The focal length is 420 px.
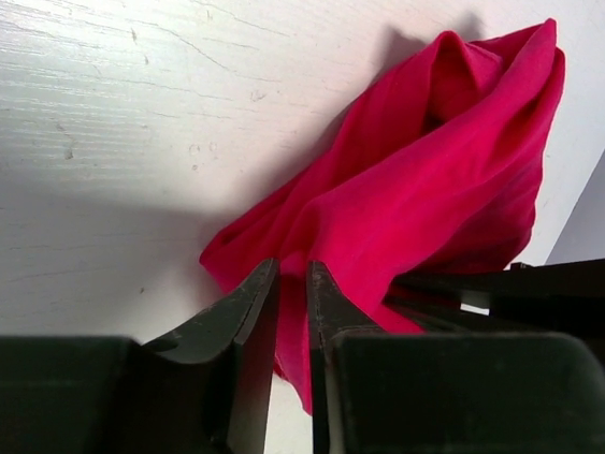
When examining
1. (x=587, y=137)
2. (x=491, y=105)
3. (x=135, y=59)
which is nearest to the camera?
(x=135, y=59)

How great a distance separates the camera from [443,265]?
9.93 inches

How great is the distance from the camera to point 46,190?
5.04 inches

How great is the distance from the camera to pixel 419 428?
30mm

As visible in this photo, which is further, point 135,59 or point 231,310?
point 135,59

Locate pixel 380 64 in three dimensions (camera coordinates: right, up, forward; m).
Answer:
(0.038, 0.078, 0.200)

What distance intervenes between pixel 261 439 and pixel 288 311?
0.059 meters

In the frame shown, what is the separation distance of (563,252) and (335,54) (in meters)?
0.697

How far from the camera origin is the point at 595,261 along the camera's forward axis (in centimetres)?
20.5

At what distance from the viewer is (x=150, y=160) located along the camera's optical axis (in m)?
0.146

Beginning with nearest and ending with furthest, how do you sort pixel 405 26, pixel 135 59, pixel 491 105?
pixel 135 59 < pixel 491 105 < pixel 405 26

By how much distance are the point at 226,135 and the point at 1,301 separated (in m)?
0.093

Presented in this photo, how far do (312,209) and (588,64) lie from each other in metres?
0.384

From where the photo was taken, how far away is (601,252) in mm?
675

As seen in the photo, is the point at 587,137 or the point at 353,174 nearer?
the point at 353,174

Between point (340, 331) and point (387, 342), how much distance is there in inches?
2.01

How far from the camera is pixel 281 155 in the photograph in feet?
0.605

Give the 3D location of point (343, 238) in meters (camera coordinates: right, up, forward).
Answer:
(0.015, -0.004, 0.159)

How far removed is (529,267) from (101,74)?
0.707ft

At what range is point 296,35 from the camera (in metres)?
0.161

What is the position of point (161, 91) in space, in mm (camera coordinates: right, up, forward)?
(-46, 44, 138)

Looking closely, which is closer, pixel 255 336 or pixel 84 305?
pixel 255 336

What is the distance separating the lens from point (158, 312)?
0.179m
